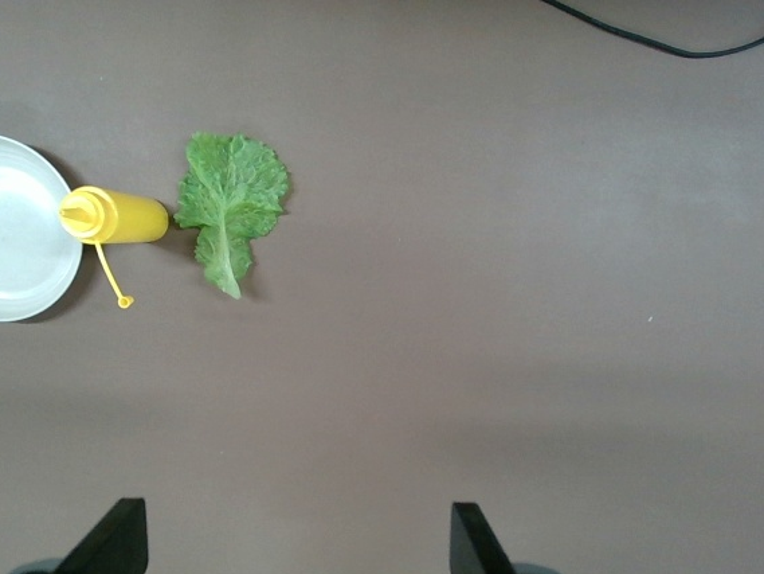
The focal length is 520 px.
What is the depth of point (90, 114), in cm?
55.3
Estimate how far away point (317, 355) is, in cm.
59.3
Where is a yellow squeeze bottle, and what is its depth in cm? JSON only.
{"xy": [100, 215], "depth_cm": 42.5}
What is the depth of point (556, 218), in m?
0.559
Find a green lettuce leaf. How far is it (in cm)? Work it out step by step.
Pixel: (234, 187)
Opposite edges: (216, 284), (243, 136)
Apparent size = √((243 - 216)² + (284 - 136)²) = 150 px
Physical size ≈ 15.9 cm
Distance from the camera = focal length · physical size / apparent size = 520 · 15.9 / 150 = 55.1 cm
